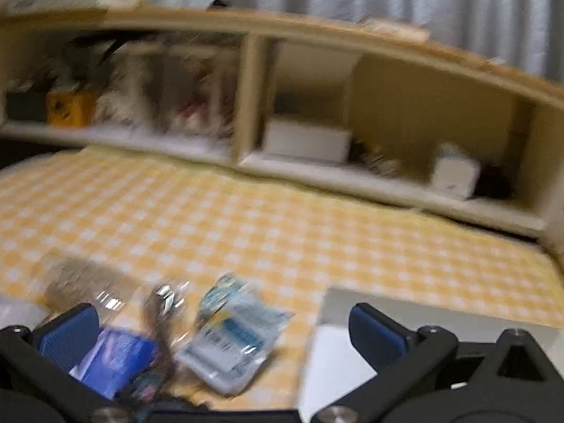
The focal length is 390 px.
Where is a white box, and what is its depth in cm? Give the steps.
Location: (286, 138)
Opposite edges: (264, 134), (349, 149)
Size in the image = √((349 − 264)² + (149 − 134)²) = 86 px
True size ≈ 18.3 cm
Distance from the camera = focal length × true size ÷ size in the image = 390 × 18.3 ÷ 86 = 83.0 cm
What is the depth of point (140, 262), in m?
0.484
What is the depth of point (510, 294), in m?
0.464
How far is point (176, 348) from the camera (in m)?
0.374
